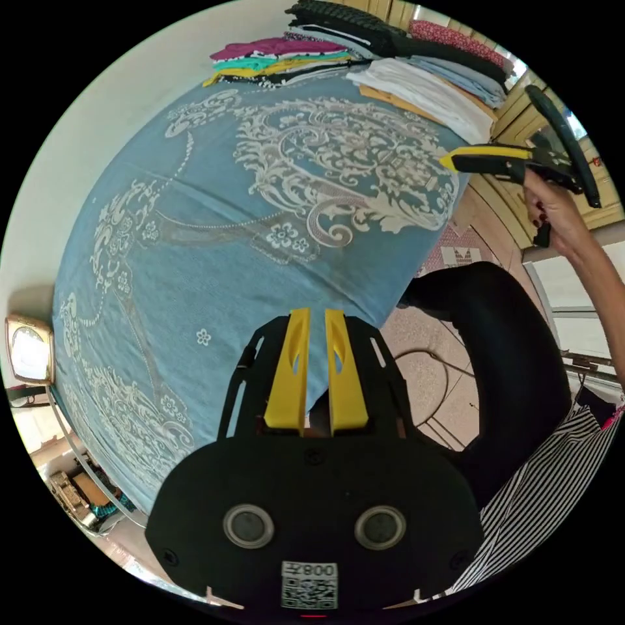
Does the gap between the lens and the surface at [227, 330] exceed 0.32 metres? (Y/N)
N
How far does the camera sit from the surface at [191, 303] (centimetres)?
24.7 centimetres
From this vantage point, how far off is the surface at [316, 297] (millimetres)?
242 millimetres
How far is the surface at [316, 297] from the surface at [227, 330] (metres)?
0.136 metres
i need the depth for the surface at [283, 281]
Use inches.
9.6 inches
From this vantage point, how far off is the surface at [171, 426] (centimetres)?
24.7 centimetres
